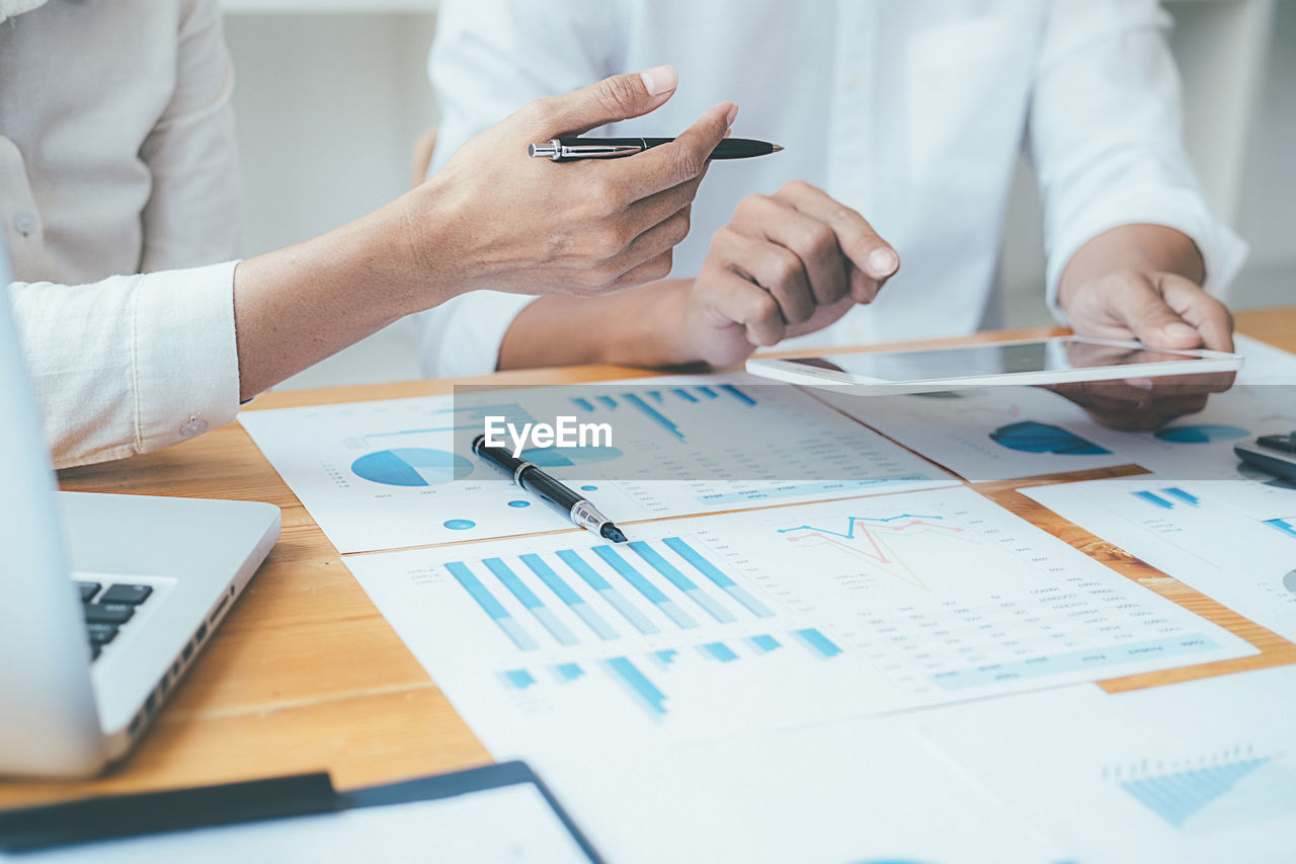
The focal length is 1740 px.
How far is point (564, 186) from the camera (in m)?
0.738
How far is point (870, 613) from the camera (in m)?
0.638
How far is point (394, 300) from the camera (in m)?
0.755
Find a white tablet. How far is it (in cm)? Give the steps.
Location: (991, 368)
Endpoints: (750, 371), (1240, 356)
Apparent span = sqrt((1240 - 750)^2 + (371 - 356)^2) = 490 px
Actual span: about 22.3 cm
Distance = focal length * actual span / apparent span = 1740 * 22.3 / 490 = 79.2 cm
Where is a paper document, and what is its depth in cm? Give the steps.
Location: (767, 618)
Endpoints: (398, 631), (1247, 643)
Apparent span = sqrt((1247 - 398)^2 + (643 - 631)^2) = 849 px
Actual span: about 30.8 cm
Distance = focal length * actual span / apparent span = 1740 * 30.8 / 849 = 63.1 cm
